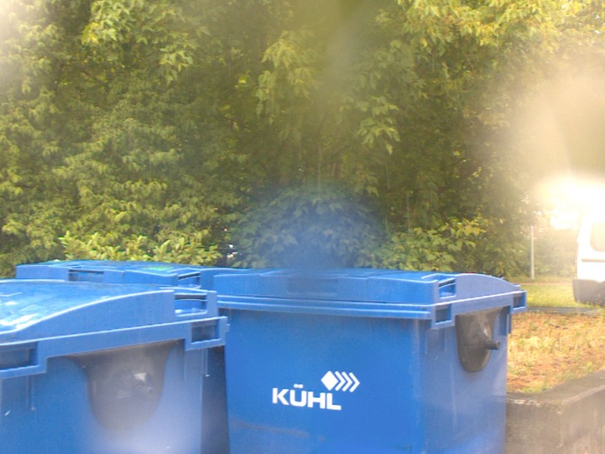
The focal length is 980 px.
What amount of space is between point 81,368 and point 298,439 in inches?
64.8

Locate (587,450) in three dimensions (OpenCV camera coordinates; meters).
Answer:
(1.38, 1.03, 4.77)

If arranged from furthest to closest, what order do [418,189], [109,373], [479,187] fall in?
[418,189], [479,187], [109,373]

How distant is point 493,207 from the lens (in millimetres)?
9687

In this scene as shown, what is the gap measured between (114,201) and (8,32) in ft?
6.19

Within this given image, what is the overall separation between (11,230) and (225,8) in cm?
309

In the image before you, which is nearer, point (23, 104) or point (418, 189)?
point (23, 104)

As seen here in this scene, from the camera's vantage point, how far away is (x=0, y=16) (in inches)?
339

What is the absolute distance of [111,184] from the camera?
8.22 m

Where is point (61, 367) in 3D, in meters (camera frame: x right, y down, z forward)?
(-0.70, 0.39, 2.86)

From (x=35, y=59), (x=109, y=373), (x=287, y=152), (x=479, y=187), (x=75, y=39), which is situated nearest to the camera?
(x=109, y=373)

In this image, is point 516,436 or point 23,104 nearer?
point 516,436

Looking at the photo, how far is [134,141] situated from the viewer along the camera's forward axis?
8446 mm

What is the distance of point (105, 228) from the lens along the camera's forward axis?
27.6 feet

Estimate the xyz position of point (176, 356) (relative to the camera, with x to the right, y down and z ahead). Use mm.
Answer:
(-405, 397, 3155)

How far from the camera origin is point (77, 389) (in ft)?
9.61

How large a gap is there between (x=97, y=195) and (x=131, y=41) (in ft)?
4.67

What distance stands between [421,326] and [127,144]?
16.2ft

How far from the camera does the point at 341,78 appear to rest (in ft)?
26.0

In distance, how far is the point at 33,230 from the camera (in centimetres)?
823

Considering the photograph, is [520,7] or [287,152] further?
[287,152]

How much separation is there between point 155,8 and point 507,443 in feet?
14.5

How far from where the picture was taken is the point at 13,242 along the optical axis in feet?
31.3
